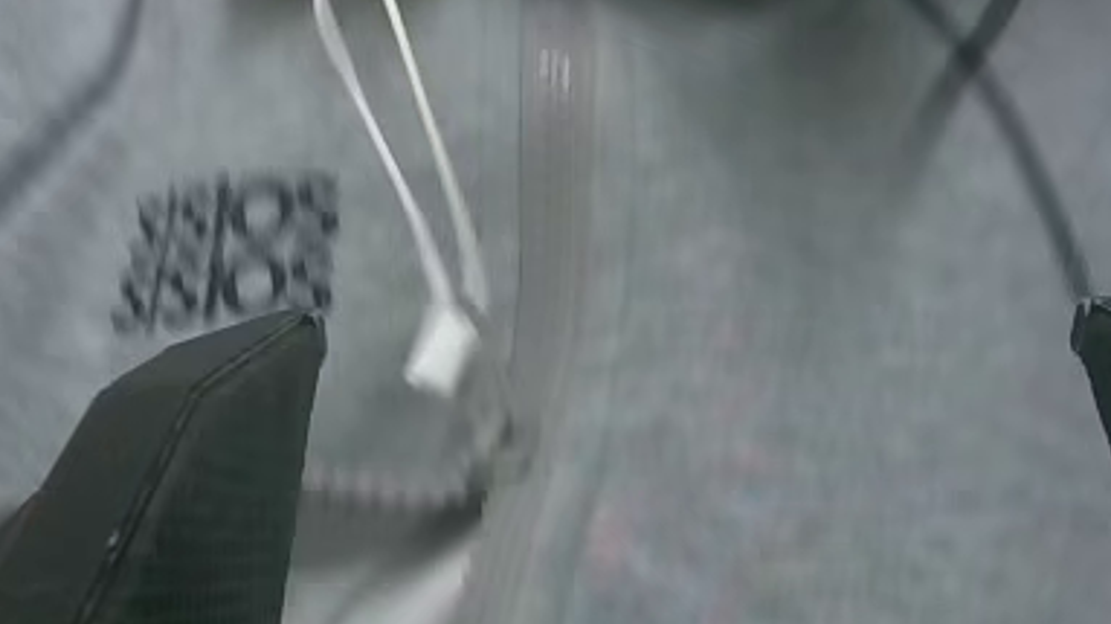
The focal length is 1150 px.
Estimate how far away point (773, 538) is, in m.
0.166
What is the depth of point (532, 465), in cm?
16.7
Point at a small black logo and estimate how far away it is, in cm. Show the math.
Position in the image: (227, 251)
Opposite edges: (126, 253), (332, 253)
Size in the image = 332 - 126 = 206 px
Physical size ≈ 3.4 cm
Depth = focal length * physical size / size in the image = 1150 * 3.4 / 206 = 19.0 cm
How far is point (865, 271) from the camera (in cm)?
19.9
